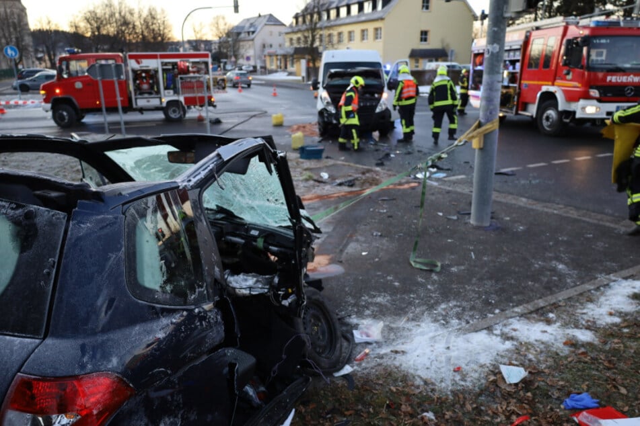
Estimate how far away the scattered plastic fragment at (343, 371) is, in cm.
338.4
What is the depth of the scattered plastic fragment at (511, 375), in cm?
328.9
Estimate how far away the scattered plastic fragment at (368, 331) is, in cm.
386.3
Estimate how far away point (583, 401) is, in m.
2.98
